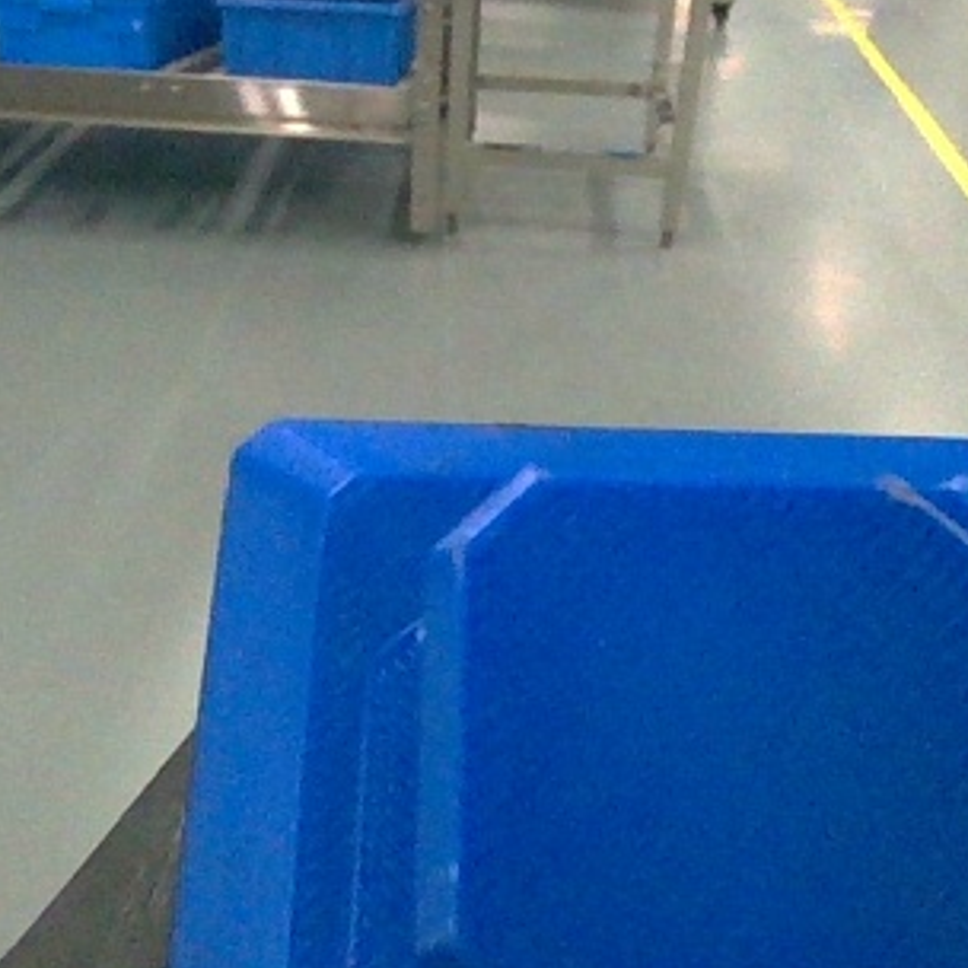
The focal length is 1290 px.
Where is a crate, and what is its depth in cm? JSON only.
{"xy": [355, 39], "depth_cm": 245.6}
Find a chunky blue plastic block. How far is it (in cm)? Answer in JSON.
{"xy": [651, 813], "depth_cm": 6.4}
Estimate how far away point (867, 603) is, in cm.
6.7
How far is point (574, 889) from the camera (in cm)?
6.2
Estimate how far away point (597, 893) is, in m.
0.063
